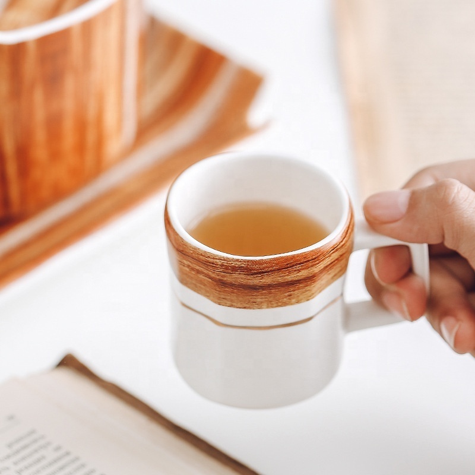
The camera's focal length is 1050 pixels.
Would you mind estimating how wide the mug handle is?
The mug handle: about 1.4 inches.

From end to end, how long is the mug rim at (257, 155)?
Roughly 2.7 inches at its longest.

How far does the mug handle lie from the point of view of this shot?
Close to 16.8 inches.

